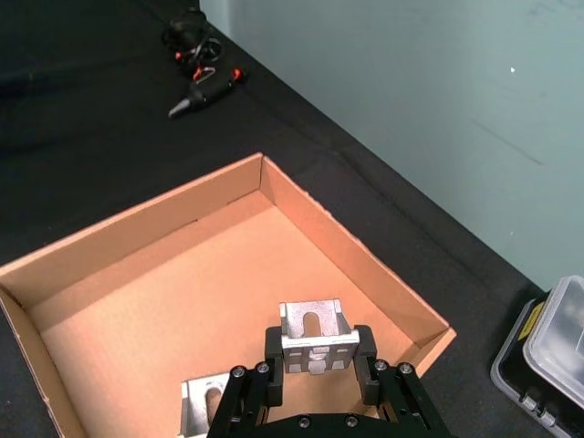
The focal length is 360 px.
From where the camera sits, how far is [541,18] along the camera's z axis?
17.56 inches

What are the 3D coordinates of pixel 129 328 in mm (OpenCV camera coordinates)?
(-106, 72, 235)

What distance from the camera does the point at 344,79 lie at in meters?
0.746

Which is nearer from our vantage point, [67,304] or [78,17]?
[67,304]

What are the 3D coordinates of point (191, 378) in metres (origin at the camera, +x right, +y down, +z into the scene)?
(-0.062, 0.099, 0.222)

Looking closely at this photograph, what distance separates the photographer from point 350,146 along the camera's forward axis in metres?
0.394

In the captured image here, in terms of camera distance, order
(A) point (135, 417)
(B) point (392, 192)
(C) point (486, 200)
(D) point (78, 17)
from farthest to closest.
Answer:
(C) point (486, 200), (D) point (78, 17), (B) point (392, 192), (A) point (135, 417)

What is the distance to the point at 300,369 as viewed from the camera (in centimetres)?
15.7

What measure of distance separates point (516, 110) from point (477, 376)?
1.372 ft

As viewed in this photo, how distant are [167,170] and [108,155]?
0.057 metres

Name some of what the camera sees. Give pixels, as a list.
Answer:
- held angle iron [315,333]

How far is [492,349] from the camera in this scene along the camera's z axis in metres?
0.269

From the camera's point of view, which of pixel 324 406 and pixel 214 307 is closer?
pixel 324 406

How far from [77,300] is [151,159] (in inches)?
5.87

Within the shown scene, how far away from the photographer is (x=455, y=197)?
65.7cm

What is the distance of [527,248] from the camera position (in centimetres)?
59.0

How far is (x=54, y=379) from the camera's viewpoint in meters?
0.199

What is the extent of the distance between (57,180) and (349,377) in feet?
0.932
